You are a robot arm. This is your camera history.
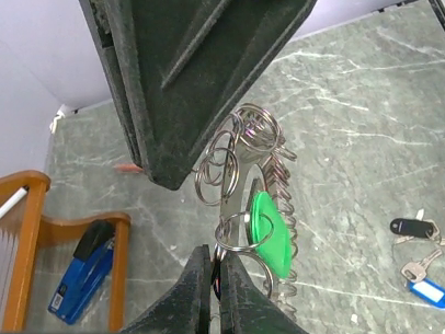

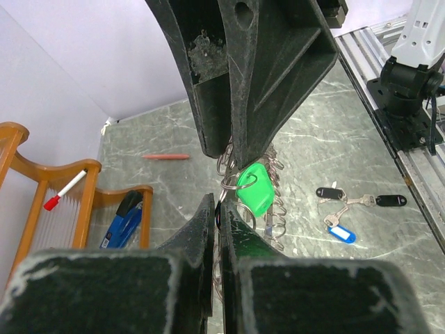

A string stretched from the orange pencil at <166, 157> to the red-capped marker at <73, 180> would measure 233 mm.
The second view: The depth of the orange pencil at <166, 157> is 705 mm.
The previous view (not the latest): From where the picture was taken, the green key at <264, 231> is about 152 mm away.
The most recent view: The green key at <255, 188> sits 151 mm from the camera.
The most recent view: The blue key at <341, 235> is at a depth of 478 mm.
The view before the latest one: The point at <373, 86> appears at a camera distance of 650 mm.
